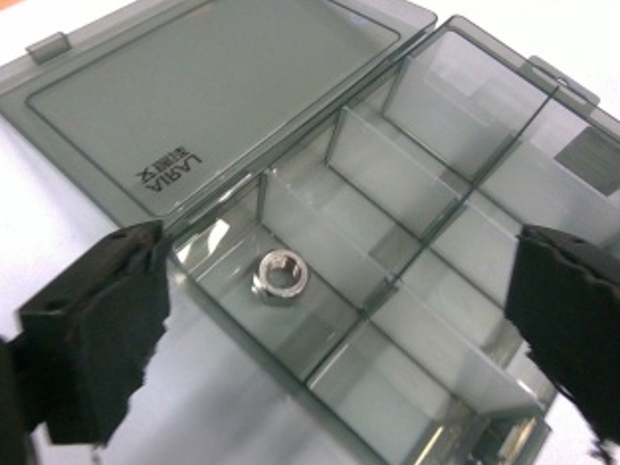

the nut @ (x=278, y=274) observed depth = 18.6 cm
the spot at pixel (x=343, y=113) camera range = 18.6 cm
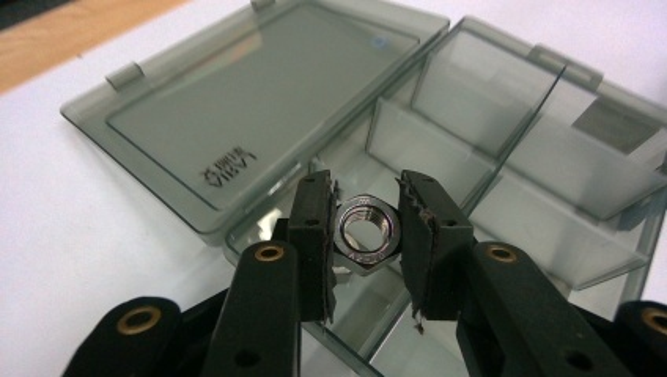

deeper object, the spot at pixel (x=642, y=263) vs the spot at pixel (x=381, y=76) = The spot at pixel (x=381, y=76)
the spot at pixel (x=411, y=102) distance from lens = 21.5 cm
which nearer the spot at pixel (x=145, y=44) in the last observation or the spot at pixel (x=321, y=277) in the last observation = The spot at pixel (x=321, y=277) in the last observation
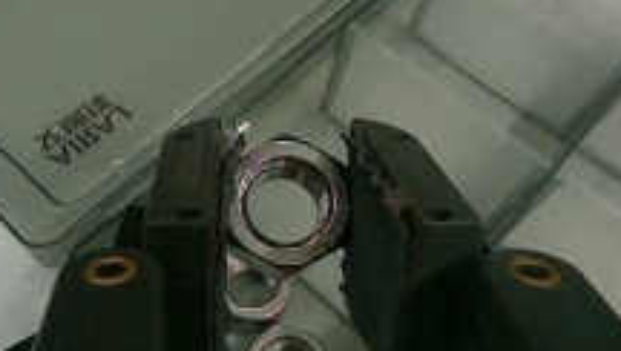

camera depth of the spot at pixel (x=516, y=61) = 20.7 cm
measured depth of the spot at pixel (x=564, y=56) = 19.4 cm
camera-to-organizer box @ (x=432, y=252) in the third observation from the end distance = 20.7 cm
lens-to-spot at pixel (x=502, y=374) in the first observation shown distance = 14.4 cm
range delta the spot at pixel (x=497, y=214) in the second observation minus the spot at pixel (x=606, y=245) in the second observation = 2.7 cm
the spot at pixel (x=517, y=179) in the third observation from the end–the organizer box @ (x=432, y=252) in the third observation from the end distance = 5.4 cm
